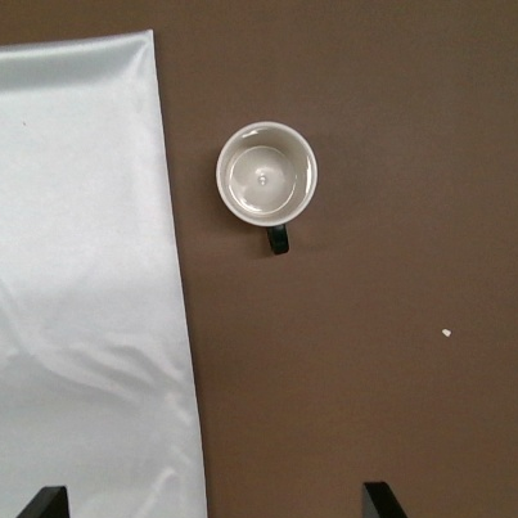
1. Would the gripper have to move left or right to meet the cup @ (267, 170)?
Right.
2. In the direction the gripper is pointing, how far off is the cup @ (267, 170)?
15.9 in.
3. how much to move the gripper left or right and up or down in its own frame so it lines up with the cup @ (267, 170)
Right by 1.4 in / up by 6.6 in.
